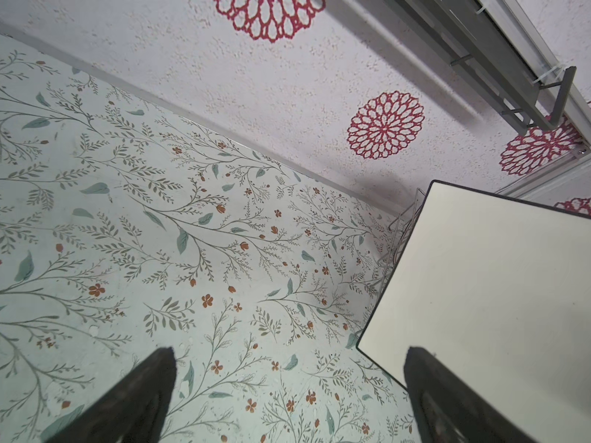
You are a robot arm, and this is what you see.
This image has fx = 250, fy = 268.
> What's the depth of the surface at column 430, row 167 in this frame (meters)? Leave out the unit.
0.679
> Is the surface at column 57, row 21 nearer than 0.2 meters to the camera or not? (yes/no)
No
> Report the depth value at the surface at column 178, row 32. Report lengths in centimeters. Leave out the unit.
41.8
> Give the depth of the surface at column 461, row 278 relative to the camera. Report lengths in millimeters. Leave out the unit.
266
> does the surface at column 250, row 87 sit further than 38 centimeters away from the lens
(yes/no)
Yes
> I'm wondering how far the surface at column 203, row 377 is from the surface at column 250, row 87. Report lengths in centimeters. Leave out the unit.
47.3
